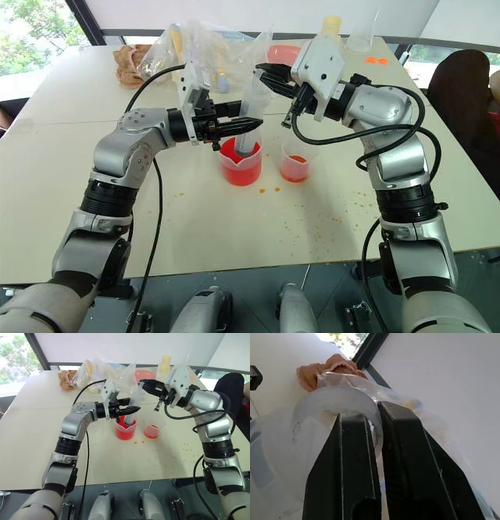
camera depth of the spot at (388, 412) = 89 mm
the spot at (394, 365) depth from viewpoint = 849 mm
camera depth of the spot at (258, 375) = 174 mm
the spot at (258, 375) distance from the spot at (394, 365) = 699 mm
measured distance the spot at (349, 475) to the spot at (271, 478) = 64 mm
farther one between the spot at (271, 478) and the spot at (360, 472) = The spot at (271, 478)
